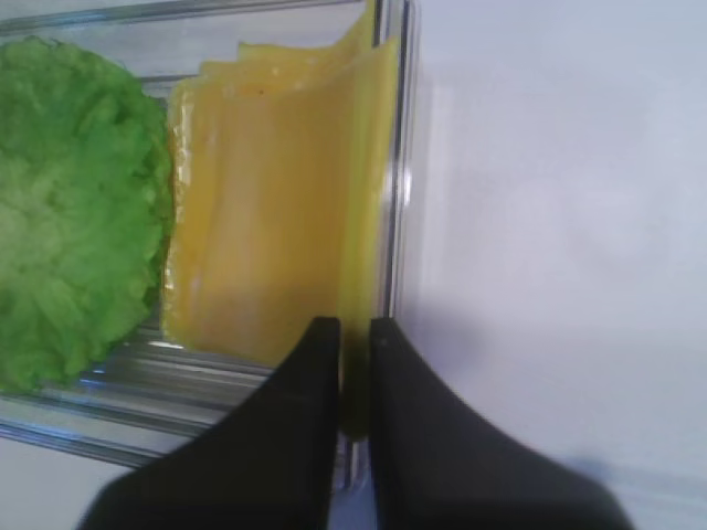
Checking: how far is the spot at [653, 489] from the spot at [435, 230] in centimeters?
10.4 centimeters
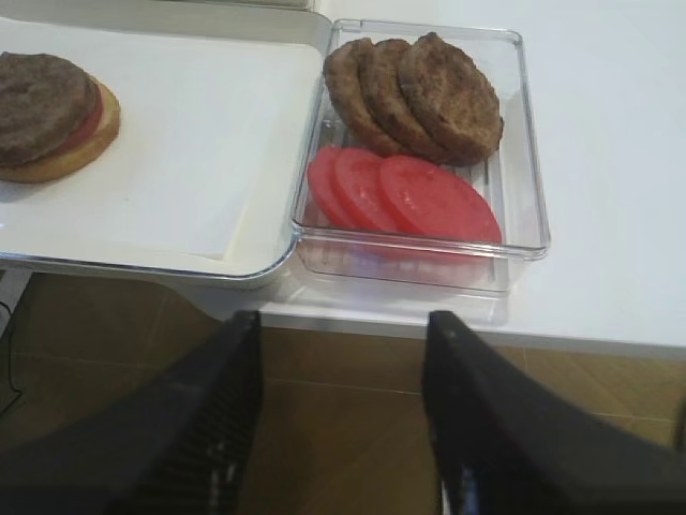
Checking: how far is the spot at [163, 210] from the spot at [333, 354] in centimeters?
82.4 centimeters
